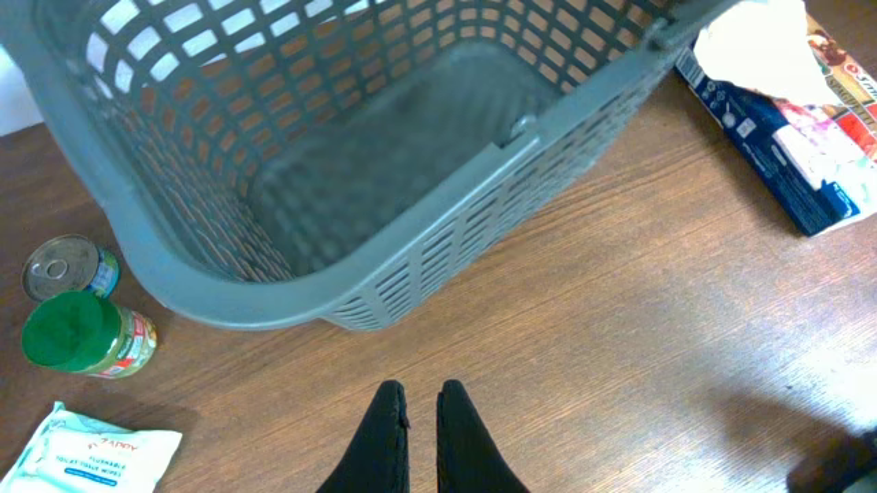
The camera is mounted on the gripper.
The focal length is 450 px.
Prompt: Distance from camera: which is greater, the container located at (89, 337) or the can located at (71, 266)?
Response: The can.

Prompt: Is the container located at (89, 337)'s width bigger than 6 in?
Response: No.

